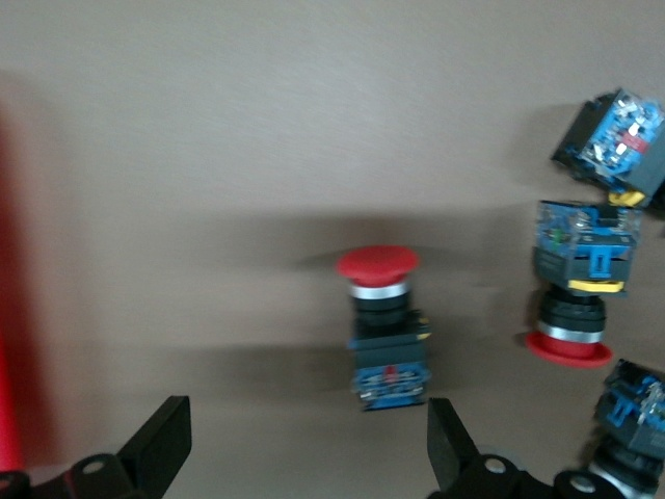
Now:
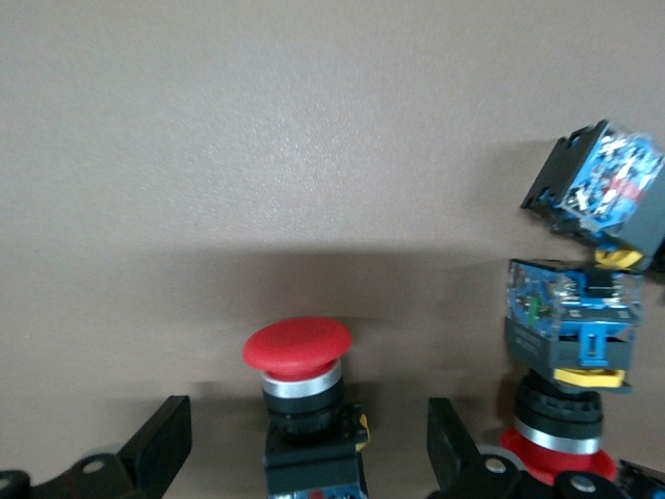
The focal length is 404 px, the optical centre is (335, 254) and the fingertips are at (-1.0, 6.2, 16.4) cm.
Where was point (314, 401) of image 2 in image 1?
[391, 302]
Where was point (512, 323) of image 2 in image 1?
[539, 251]
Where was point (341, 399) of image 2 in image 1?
[407, 305]
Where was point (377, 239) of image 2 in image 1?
[435, 186]
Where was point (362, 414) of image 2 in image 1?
[422, 317]
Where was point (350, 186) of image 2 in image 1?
[414, 144]
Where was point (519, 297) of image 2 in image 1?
[545, 230]
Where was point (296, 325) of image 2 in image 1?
[376, 249]
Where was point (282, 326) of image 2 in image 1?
[361, 251]
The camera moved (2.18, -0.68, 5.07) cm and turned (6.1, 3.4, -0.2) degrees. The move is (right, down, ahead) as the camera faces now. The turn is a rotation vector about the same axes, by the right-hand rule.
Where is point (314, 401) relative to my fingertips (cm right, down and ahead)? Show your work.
In image 1: (391, 302)
Lens distortion: small
Without the rotation = (391, 302) rotated by (-6.1, -3.4, 0.2) degrees = (367, 346)
Shift in y = 346 − 401 = -55 px
Pixels from centre = 346 − 254 = 92 px
Depth = (focal length × move down − pixels from centre × move ahead) ÷ shift = (404 × (-0.68) − 92 × 5.07) ÷ (-55) = (-274.72 − 466.44) ÷ (-55) = -741.16 ÷ (-55) = 13.5 cm
Right of the camera = (x − centre x) × depth ÷ focal length = (314 − 335) × 13.5 ÷ 404 = -0.7 cm
Down from the camera = (y − centre y) × depth ÷ focal length = (401 − 254) × 13.5 ÷ 404 = 4.9 cm
Offset = (right, down, depth) − fingertips = (-0.7, 4.9, 13.5) − (-1.0, 6.2, 16.4) = (0.3, -1.3, -2.9) cm
Would the fingertips close on that exact spot? maybe
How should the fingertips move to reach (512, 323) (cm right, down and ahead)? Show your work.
In image 1: (539, 251)
Lens distortion: small
Without the rotation = (539, 251) rotated by (-6.1, -3.4, 0.2) degrees = (511, 294)
Shift in y = 294 − 323 = -29 px
Pixels from centre = 294 − 254 = 40 px
Depth = (focal length × move down − pixels from centre × move ahead) ÷ shift = (404 × (-0.68) − 40 × 5.07) ÷ (-29) = (-274.72 − 202.8) ÷ (-29) = -477.52 ÷ (-29) = 16.5 cm
Right of the camera = (x − centre x) × depth ÷ focal length = (512 − 335) × 16.5 ÷ 404 = 7.2 cm
Down from the camera = (y − centre y) × depth ÷ focal length = (323 − 254) × 16.5 ÷ 404 = 2.8 cm
Offset = (right, down, depth) − fingertips = (7.2, 2.8, 16.5) − (-1.0, 6.2, 16.4) = (8.2, -3.4, 0.1) cm
Would the fingertips close on that exact spot? no
